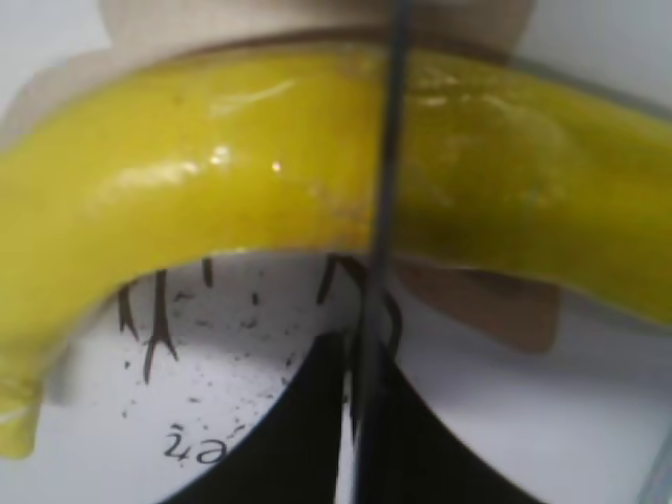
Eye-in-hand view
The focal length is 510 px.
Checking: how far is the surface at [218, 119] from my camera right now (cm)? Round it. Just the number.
8
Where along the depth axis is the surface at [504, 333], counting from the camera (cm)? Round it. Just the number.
12
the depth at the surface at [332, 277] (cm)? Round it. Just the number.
11
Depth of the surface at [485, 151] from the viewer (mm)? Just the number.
81
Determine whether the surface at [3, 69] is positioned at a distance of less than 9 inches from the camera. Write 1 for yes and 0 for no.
1
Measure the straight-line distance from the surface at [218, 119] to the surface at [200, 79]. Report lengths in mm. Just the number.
8
